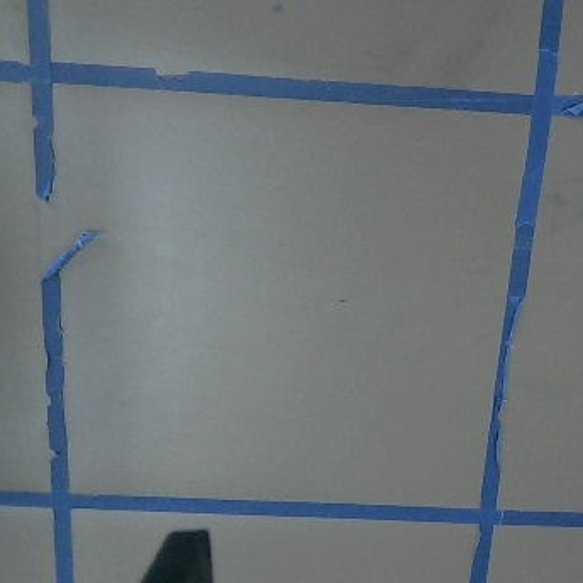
| the blue tape grid at pixel <39, 72> sideways correction | 7 inches to the left |
| the blue tape grid at pixel <39, 72> range from camera | 15 inches |
